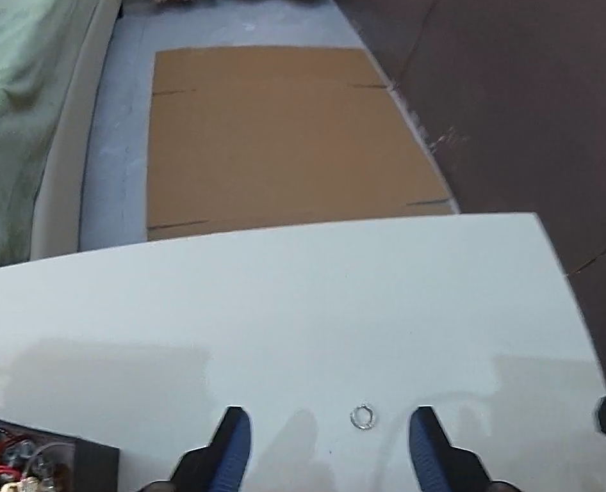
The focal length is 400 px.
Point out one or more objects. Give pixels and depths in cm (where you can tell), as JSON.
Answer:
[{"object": "white table", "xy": [261, 304], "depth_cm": 21.3}, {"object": "green-sheeted bed", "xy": [24, 80]}, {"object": "small silver ring", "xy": [363, 416]}]

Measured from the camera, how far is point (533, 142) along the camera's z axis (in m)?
0.651

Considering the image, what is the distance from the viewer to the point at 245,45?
115.0 cm

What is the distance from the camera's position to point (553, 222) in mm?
623

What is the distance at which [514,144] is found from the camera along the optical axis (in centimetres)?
70.2

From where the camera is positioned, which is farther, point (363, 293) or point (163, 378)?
point (363, 293)

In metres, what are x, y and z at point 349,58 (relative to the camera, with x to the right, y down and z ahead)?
(0.141, -0.627, 1.196)

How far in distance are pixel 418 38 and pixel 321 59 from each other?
1.062 feet

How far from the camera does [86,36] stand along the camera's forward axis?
65.1 centimetres

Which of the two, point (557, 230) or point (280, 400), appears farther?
point (557, 230)

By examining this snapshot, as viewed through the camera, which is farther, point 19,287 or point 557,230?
point 557,230

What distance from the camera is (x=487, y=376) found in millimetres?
210

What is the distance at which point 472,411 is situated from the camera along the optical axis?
0.648 ft

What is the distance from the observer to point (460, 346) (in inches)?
8.59

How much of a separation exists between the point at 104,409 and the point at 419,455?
0.506 feet

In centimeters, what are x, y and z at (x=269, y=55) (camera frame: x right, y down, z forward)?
(-11.0, -59.9, 113.0)

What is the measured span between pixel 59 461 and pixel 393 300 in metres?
0.200

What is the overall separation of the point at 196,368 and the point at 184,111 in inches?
35.02
